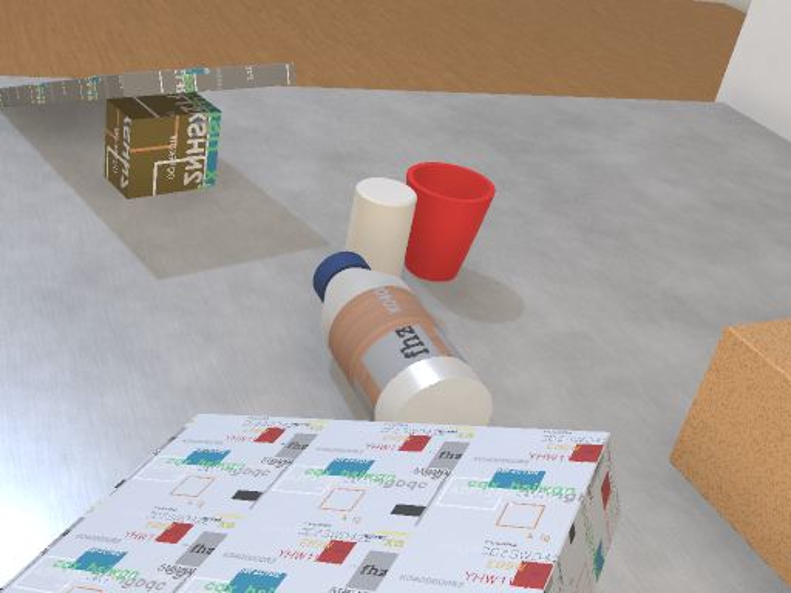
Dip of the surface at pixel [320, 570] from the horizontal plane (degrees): 24
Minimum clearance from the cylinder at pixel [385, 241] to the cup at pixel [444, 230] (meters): 0.011
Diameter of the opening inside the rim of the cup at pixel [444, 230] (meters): 0.044
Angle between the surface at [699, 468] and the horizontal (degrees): 90
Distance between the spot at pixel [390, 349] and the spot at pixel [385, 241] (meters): 0.105
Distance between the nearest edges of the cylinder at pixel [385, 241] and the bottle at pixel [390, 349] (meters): 0.010
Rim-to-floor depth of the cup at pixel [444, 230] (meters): 0.053
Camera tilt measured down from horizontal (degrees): 30
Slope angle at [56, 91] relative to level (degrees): 90
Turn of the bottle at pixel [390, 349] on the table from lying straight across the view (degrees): 66
